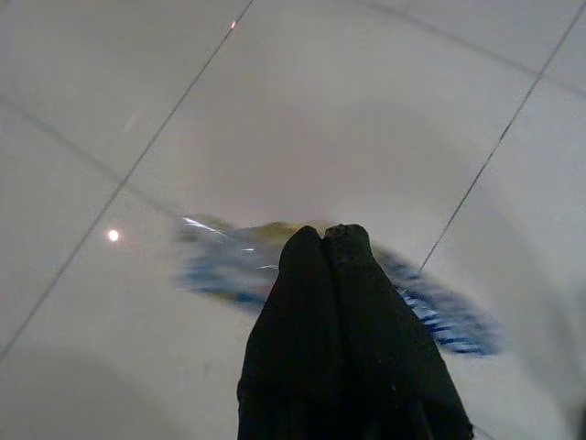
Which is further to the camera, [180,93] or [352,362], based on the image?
[180,93]

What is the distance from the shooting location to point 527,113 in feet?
1.970

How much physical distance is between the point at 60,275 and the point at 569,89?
0.952 meters

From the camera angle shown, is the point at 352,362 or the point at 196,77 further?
the point at 196,77

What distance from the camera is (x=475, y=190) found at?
58.9 cm

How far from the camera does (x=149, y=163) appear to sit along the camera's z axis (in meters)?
0.712

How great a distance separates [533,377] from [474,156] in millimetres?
337

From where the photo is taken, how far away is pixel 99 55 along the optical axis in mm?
833

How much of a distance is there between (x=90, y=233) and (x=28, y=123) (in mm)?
344

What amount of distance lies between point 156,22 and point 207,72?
0.209 metres

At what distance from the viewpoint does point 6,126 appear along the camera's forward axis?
2.732 feet

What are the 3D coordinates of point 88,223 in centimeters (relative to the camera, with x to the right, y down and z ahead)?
(-40.2, 0.6, 70.9)

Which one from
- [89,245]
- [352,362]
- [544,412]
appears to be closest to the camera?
[352,362]

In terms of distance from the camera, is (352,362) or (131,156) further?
(131,156)

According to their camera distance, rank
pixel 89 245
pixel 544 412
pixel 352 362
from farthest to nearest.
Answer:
pixel 89 245, pixel 544 412, pixel 352 362

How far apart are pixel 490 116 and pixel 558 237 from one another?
0.217 meters

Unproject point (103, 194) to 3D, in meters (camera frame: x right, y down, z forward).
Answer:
(-0.376, -0.049, 0.718)

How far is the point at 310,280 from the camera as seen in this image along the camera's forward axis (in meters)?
0.069

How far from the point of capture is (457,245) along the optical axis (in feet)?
1.876

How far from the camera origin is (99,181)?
0.731m

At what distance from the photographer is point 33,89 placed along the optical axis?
84.2 cm

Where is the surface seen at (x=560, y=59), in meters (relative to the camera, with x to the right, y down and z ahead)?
(0.438, -0.267, 0.609)

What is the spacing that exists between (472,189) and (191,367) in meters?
0.525
